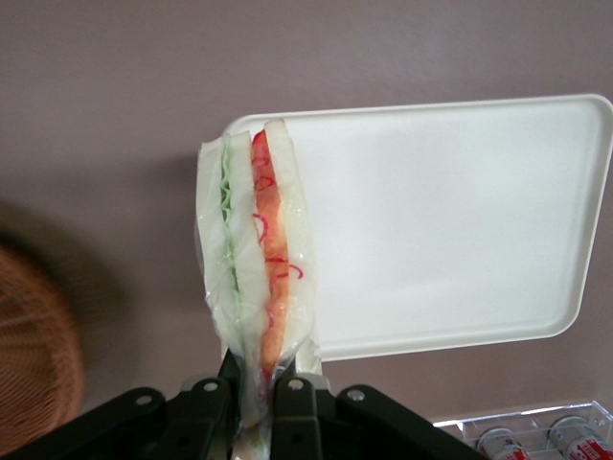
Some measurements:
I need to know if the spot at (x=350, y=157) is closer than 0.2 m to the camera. no
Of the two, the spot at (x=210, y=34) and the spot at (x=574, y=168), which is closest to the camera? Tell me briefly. That's the spot at (x=210, y=34).
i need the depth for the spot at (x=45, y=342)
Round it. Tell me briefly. The depth is 0.36 m.
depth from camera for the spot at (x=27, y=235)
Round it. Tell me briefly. It's roughly 0.36 m from the lens.
